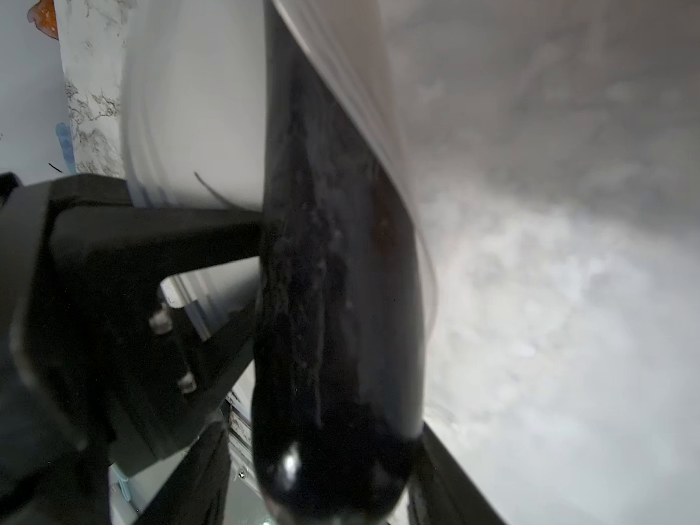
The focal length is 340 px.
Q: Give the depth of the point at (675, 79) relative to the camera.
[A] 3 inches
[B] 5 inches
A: B
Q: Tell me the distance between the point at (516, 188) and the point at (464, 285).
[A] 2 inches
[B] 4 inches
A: A
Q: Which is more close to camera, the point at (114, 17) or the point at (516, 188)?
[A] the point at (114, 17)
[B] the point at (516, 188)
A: B
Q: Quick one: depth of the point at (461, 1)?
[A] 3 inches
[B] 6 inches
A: B
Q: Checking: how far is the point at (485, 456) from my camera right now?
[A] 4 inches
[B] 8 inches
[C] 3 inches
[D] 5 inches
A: B
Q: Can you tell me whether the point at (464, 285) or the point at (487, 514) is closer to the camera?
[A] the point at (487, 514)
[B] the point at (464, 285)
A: A
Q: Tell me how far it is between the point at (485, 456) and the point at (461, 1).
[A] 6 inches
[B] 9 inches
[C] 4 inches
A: B
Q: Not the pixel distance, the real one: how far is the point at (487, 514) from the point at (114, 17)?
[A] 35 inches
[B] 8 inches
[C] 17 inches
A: C
